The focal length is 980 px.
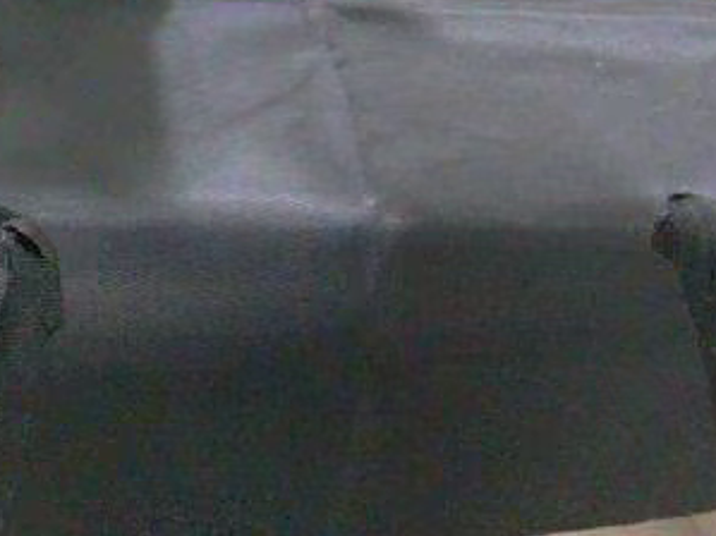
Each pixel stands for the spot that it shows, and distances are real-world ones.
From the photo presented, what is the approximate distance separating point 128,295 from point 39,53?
0.222 feet

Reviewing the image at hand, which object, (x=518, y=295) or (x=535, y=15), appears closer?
(x=518, y=295)

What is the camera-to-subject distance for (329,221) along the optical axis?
21.8 centimetres

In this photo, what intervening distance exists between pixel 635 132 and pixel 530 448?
0.087 meters

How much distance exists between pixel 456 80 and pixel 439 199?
0.141 ft

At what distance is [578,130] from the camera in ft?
0.821

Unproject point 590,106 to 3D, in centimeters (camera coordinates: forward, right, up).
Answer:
(25.6, 6.1, 4.3)

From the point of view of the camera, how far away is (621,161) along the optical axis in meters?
0.246

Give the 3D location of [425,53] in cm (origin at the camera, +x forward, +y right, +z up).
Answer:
(25.6, 1.8, 5.8)

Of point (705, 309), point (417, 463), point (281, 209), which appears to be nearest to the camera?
point (705, 309)

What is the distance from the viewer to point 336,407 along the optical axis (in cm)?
23.7

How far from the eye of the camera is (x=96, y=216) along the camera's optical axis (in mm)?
206

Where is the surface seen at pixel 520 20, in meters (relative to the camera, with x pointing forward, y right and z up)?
(0.275, 0.047, 0.071)

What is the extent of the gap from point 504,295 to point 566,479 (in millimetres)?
70

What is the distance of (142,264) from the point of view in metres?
0.210

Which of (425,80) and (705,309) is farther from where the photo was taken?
(425,80)

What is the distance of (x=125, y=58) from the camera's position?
235 mm

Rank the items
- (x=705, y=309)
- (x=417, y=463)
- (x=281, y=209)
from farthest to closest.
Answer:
(x=417, y=463) > (x=281, y=209) > (x=705, y=309)

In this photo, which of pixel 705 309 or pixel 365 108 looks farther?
pixel 365 108

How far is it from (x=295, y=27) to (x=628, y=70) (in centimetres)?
9.4

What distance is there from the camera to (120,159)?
0.707 feet

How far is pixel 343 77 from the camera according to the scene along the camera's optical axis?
0.245 m
